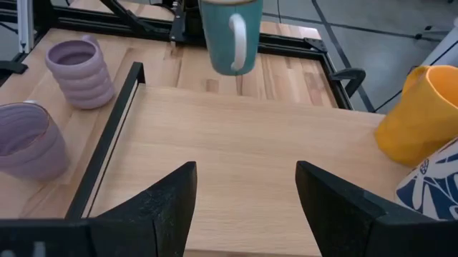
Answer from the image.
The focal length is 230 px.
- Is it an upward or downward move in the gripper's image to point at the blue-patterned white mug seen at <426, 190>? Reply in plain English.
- Head down to aim at the blue-patterned white mug seen at <426, 190>.
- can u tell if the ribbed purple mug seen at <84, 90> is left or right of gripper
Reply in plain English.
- I'd say left.
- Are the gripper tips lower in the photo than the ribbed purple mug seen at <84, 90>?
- Yes.
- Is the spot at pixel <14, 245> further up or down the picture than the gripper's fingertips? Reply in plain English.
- The spot at pixel <14, 245> is further down in the picture.
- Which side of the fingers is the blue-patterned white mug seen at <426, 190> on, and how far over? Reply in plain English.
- It's 179 millimeters right.
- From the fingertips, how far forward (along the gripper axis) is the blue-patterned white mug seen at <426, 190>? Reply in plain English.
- Around 89 millimeters to go.
